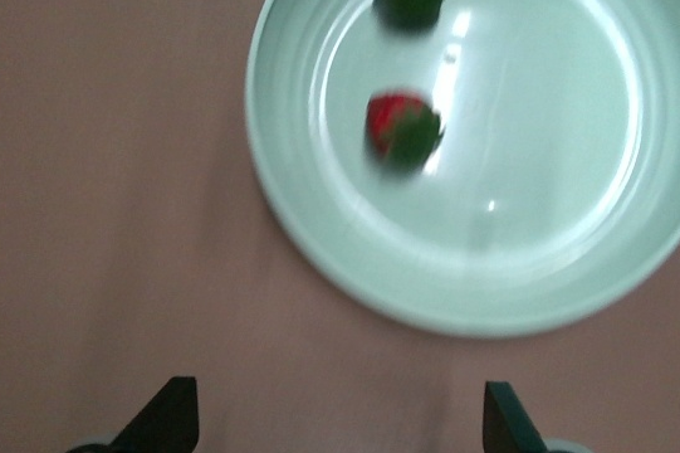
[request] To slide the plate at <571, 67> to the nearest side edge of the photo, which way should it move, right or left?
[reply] right
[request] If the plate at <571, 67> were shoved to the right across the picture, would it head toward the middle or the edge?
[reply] the edge
